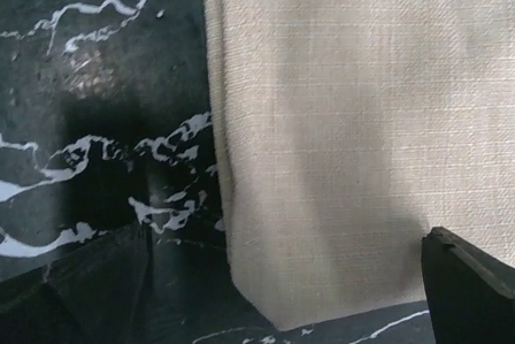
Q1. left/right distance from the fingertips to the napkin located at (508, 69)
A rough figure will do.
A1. Right 7 centimetres

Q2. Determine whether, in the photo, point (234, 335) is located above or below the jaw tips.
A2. Below

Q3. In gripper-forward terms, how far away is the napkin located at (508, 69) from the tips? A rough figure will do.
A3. ~4 centimetres

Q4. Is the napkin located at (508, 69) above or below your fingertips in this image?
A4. Above

